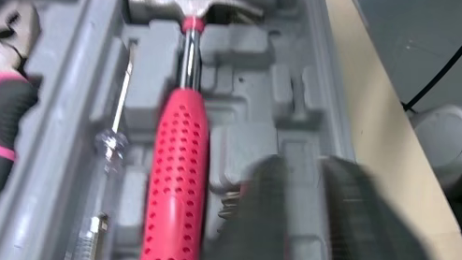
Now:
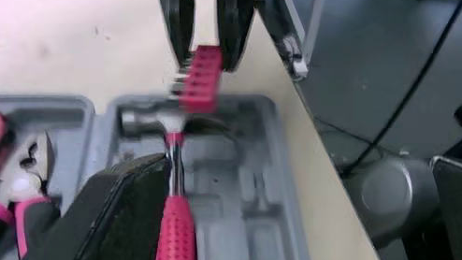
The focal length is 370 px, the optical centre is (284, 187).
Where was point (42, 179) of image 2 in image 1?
[21, 55]
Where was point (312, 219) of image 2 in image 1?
[363, 138]
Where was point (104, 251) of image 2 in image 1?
on the gripper
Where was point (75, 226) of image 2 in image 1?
on the gripper
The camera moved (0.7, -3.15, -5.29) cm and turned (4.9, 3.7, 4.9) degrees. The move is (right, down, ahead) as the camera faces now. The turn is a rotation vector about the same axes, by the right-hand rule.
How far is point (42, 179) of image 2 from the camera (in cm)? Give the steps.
Same point in image 1: (21, 55)
Lens distortion: small
With the camera's turn undone = (21, 55) rotated by (-4.9, -3.7, -4.9) degrees = (-19, 108)
Disparity in y = 108 - 179 = -71 px
Pixels from centre = 108 - 187 = -79 px
Depth = (focal length * move down - pixels from centre * move ahead) / disparity = (370 * (-3.15) - (-79) * (-5.29)) / (-71) = (-1165.5 - 417.91) / (-71) = -1583.41 / (-71) = 22.3 cm
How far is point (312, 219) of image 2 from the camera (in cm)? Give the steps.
Same point in image 1: (363, 138)
Lens distortion: small
With the camera's turn undone = (363, 138) rotated by (-4.9, -3.7, -4.9) degrees = (335, 165)
Disparity in y = 165 - 219 = -54 px
Pixels from centre = 165 - 187 = -22 px
Depth = (focal length * move down - pixels from centre * move ahead) / disparity = (370 * (-3.15) - (-22) * (-5.29)) / (-54) = (-1165.5 - 116.38) / (-54) = -1281.88 / (-54) = 23.7 cm
